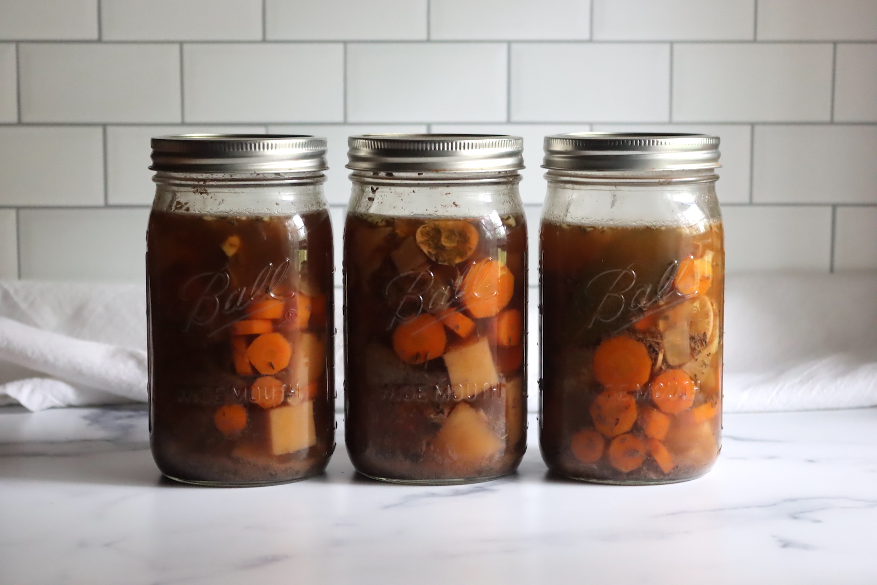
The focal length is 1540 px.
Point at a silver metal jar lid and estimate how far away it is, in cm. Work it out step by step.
Position in the image: (630, 152)
Edges: (546, 152), (717, 152)
Apparent span = 717 - 546 = 171 px
Actual span ≈ 8.5 cm
Distance from the camera = focal length * actual span / apparent span = 1540 * 8.5 / 171 = 76.5 cm
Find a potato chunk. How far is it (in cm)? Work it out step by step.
Position in the image: (467, 437)
Edges: (442, 425), (498, 452)
Apparent span = sqrt((498 - 442)^2 + (452 - 425)^2) = 62 px
Actual span ≈ 3.1 cm
Distance from the camera = focal length * actual span / apparent span = 1540 * 3.1 / 62 = 77.0 cm
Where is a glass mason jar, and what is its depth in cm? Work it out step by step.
Position in the image: (241, 311)
Edges: (239, 137), (241, 484)
Apparent span = sqrt((241 - 239)^2 + (484 - 137)^2) = 347 px
Actual span ≈ 17.3 cm
Distance from the camera = focal length * actual span / apparent span = 1540 * 17.3 / 347 = 76.8 cm
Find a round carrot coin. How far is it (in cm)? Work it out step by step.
Position in the image: (622, 363)
Edges: (594, 355), (651, 373)
Apparent span = sqrt((651 - 594)^2 + (373 - 355)^2) = 60 px
Actual span ≈ 3.0 cm
Distance from the camera = focal length * actual span / apparent span = 1540 * 3.0 / 60 = 77.0 cm
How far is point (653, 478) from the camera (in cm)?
78.5
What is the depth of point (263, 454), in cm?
77.7
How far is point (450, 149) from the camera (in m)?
0.755
